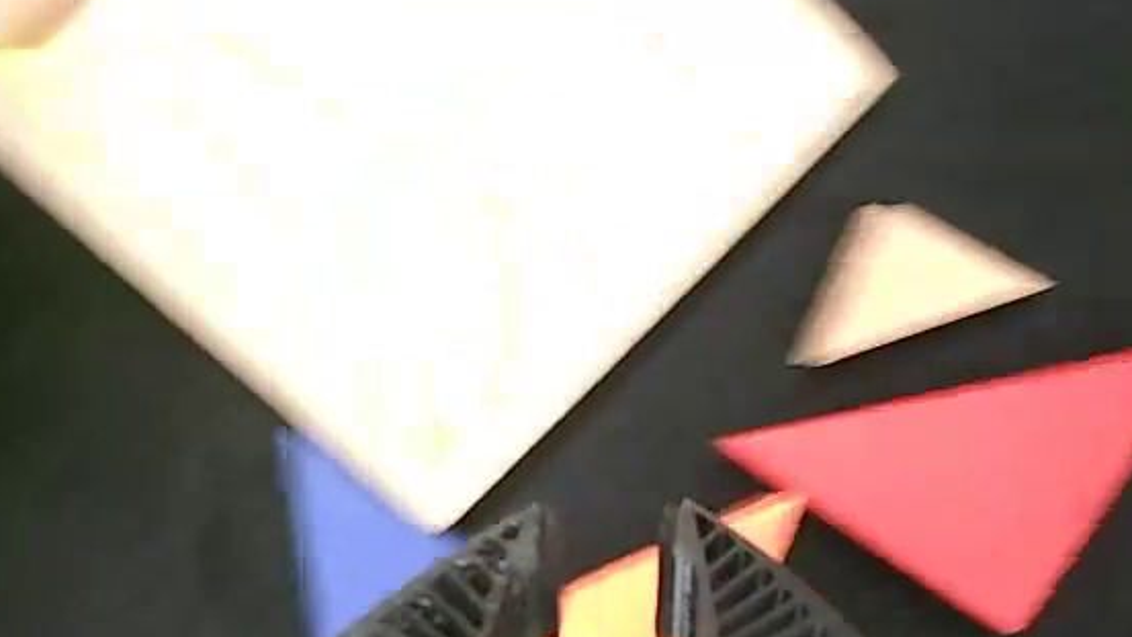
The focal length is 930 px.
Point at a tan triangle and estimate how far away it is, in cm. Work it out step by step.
Position in the image: (907, 279)
Endpoints: (880, 205), (923, 331)
Size in the image = √((923 - 880)² + (331 - 205)²) = 133 px
True size ≈ 2.6 cm
Depth = focal length · true size / size in the image = 930 · 2.6 / 133 = 18.2 cm
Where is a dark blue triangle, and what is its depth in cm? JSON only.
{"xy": [346, 551], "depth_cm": 16.8}
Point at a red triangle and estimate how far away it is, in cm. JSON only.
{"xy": [989, 472], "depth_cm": 18.1}
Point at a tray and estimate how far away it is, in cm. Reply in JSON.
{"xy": [428, 162], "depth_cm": 17.0}
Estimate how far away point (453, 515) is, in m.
0.171
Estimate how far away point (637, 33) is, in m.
0.175
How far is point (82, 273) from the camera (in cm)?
16.2
